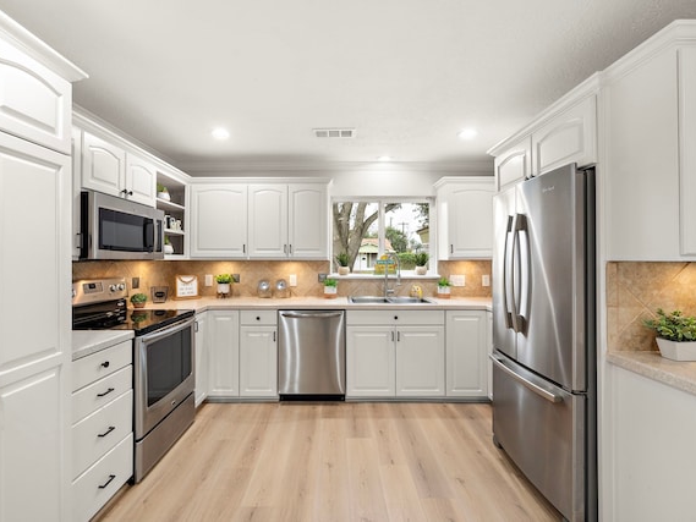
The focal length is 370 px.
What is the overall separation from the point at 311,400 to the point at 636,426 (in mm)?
2497

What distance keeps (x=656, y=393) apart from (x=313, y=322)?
243cm

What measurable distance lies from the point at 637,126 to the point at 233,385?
3370 millimetres

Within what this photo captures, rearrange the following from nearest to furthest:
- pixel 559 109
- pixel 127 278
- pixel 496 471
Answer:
pixel 559 109 → pixel 496 471 → pixel 127 278

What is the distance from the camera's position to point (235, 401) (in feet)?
11.2

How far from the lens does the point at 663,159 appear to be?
151 cm

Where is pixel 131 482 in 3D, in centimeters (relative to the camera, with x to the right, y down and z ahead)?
(-127, 129, 214)

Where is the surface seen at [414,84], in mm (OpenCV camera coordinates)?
(407, -1093, 2320)

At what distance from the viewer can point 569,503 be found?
5.89 ft

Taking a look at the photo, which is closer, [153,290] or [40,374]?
[40,374]

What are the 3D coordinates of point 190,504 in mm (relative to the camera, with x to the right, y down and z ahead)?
(-851, 1309, 1981)

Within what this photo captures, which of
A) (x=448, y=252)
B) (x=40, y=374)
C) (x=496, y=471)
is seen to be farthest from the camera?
(x=448, y=252)

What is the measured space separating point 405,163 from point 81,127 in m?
2.97

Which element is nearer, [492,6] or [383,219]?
[492,6]

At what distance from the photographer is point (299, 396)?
11.4 feet

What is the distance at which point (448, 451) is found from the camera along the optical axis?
257 centimetres

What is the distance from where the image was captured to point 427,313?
3.42 meters

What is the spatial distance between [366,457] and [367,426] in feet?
1.56

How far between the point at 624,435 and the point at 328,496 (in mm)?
1491

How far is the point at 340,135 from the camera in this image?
319 cm

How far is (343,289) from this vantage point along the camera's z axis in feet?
13.5

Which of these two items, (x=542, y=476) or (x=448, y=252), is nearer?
(x=542, y=476)

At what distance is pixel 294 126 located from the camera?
3015 mm
